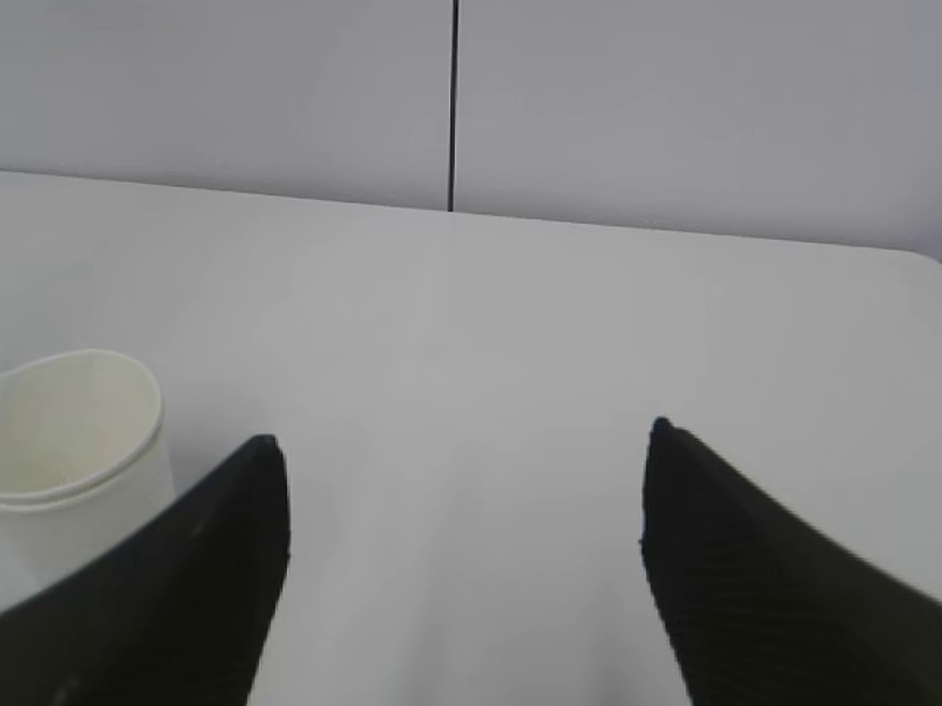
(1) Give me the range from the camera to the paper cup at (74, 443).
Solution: Approximately 294 mm.
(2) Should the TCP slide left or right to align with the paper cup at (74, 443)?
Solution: Left for the paper cup at (74, 443).
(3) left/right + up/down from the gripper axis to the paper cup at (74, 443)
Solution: It's 156 mm left and 91 mm down in the gripper's frame.
